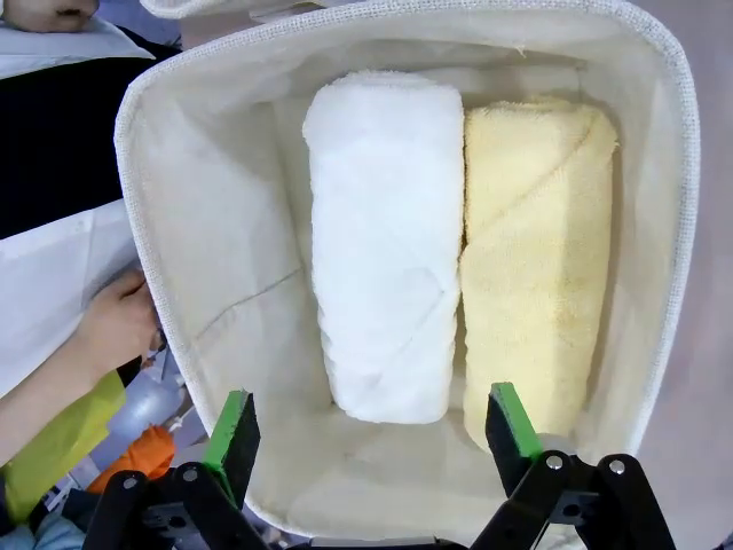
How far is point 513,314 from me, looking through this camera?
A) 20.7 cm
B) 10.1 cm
A) 20.7 cm
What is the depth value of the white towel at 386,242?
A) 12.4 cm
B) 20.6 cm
B) 20.6 cm
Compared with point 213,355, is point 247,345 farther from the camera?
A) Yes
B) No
A) Yes
